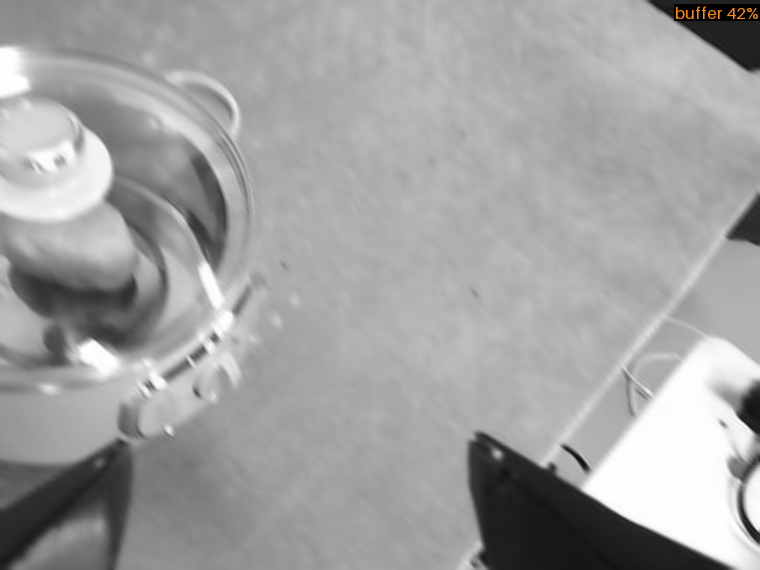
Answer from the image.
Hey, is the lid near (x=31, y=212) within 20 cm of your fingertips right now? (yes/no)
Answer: no
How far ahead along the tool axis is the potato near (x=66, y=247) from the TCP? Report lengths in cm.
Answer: Roughly 28.8 cm ahead of the tips.
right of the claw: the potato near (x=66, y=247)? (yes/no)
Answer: no
